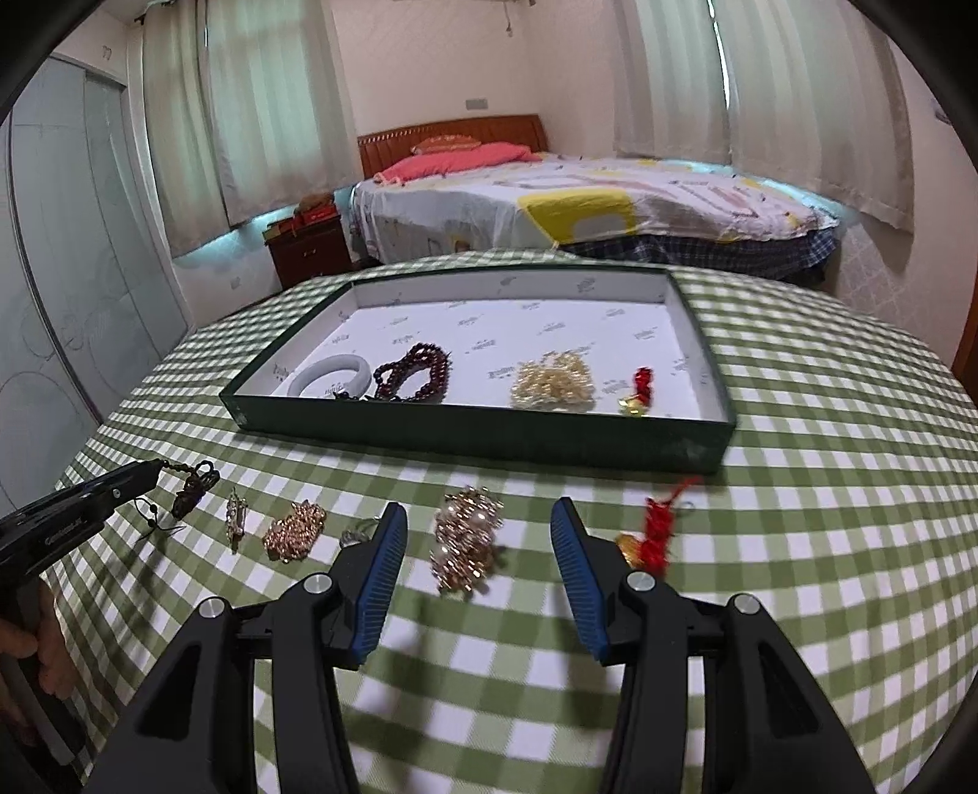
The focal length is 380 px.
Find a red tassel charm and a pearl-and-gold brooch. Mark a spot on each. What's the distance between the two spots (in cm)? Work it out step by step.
Red tassel charm: at (657, 537), depth ≈ 13.3 cm
Pearl-and-gold brooch: at (463, 543), depth ≈ 14.7 cm
Difference across the image ≈ 7.8 cm
Depth difference = 14.7 - 13.3 = 1.4 cm
Straight-line distance = √(difference across the image² + depth difference²) = √(7.8² + 1.4²) = 7.9 cm
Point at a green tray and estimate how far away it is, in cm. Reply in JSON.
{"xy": [476, 437], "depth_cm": 18.4}
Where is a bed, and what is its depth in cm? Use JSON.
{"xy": [580, 202], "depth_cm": 50.2}
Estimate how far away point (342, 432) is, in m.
0.215
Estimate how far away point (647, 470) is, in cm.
17.0
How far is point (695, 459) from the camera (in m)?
0.156
